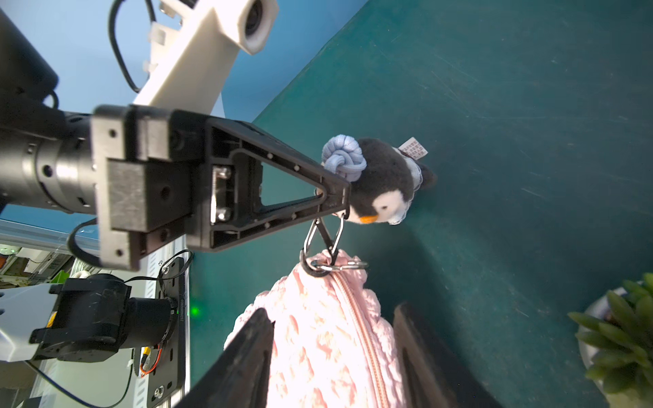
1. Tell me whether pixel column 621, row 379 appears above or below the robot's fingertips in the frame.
below
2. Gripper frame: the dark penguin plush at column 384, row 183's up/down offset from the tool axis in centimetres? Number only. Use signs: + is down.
-2.2
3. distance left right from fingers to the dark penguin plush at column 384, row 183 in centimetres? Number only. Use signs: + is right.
+4.0
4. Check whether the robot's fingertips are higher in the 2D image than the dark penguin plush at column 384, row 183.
no
